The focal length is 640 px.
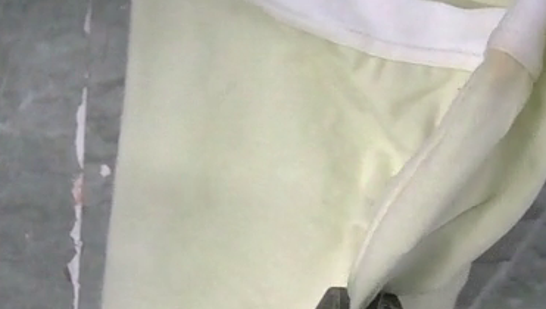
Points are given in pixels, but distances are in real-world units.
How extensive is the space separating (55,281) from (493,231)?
0.497 ft

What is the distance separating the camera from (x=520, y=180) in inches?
5.52

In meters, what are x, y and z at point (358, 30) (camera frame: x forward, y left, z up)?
(0.169, -0.023, 0.032)

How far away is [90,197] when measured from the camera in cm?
21.7

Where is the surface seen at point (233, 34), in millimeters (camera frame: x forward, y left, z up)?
(187, 10, 33)

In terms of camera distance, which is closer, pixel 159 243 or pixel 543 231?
pixel 543 231

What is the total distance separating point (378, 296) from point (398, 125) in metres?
0.05

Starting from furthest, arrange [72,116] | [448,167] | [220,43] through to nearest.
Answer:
1. [72,116]
2. [220,43]
3. [448,167]

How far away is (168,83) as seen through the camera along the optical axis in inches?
7.81

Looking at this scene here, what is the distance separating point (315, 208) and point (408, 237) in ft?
0.17

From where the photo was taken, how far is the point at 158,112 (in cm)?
20.1

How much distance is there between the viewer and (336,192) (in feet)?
0.59

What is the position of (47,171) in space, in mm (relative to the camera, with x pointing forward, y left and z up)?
(221, 70, -6)

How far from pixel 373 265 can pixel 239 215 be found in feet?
0.21

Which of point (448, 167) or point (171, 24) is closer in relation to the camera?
point (448, 167)

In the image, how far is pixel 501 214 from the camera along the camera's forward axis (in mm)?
143

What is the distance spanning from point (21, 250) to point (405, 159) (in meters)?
0.14

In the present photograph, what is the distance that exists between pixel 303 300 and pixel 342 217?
3.0 centimetres

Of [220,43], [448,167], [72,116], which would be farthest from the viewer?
[72,116]

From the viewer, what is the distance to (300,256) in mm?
188

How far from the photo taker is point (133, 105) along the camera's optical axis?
0.20m

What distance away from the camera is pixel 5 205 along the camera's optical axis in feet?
0.75

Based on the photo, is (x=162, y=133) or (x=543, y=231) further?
(x=162, y=133)
